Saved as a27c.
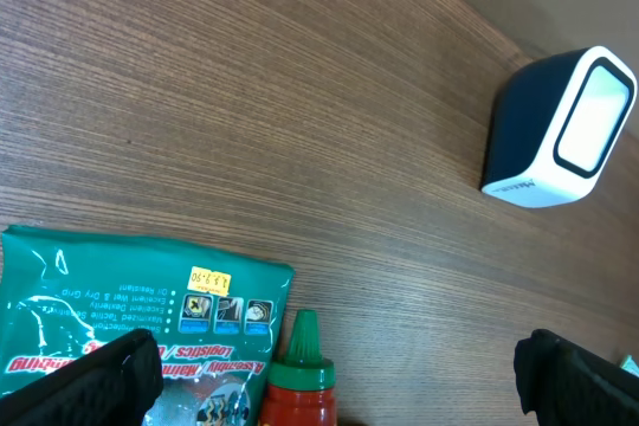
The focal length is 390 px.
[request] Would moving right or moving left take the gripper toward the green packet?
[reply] left
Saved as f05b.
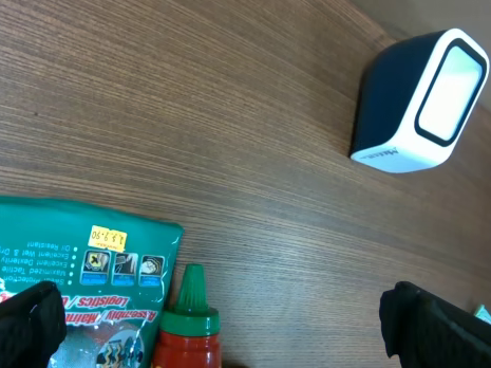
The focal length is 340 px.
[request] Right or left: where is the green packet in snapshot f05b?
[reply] left
